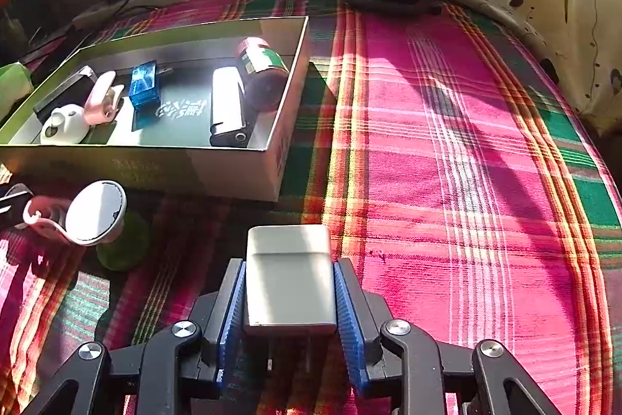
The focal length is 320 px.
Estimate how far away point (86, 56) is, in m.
0.264
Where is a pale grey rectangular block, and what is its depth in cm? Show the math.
Position in the image: (290, 281)
Opposite edges: (245, 280), (333, 279)
Span in pixels = sqrt((333 - 245)^2 + (280 - 279)^2) = 88 px
True span: about 3.1 cm
Depth = focal length * true span / span in pixels = 320 * 3.1 / 88 = 11.3 cm
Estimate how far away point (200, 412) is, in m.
0.096
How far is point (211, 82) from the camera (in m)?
0.231
